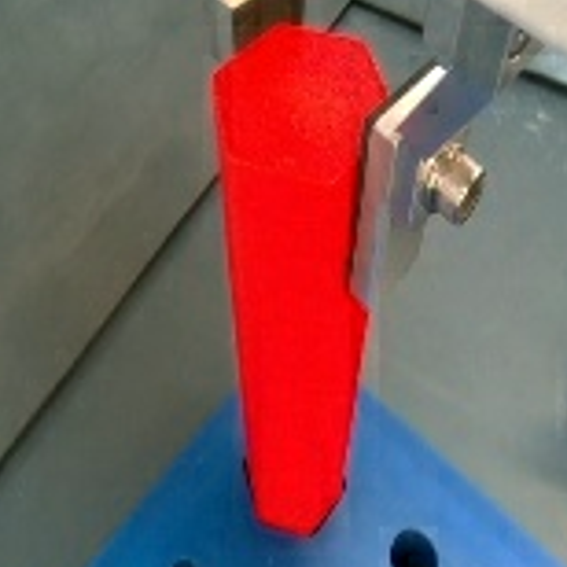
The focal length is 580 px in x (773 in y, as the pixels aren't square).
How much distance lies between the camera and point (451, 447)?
1.005 ft

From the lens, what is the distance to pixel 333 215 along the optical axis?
4.57 inches

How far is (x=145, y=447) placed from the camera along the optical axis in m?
0.303

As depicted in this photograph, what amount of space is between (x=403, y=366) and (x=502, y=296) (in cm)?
7.9

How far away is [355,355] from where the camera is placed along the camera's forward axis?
160 mm

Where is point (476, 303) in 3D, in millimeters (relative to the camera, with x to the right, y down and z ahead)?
(119, 10, 356)

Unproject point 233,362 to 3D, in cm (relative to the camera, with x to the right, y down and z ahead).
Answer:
(-2.8, 3.4, 33.0)

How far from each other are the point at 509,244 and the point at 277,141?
306 millimetres

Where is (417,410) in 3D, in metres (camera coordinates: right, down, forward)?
(0.074, 0.053, 0.317)

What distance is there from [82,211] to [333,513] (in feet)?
0.644

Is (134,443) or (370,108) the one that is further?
(134,443)

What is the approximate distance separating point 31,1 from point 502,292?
0.305 meters

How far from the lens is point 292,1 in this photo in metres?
0.138

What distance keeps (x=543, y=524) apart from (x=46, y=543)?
0.248 meters

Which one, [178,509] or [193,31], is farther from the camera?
[193,31]

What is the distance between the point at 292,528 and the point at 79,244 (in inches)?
7.27

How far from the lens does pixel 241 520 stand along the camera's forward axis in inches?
9.15

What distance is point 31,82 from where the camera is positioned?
31.8 centimetres

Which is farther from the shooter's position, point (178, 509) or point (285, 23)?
point (178, 509)

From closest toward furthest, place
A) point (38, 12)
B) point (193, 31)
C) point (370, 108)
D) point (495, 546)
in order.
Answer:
1. point (370, 108)
2. point (495, 546)
3. point (38, 12)
4. point (193, 31)

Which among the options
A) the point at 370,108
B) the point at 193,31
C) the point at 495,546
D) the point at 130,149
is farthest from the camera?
the point at 193,31

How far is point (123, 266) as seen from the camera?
347mm

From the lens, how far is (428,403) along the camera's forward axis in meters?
0.320
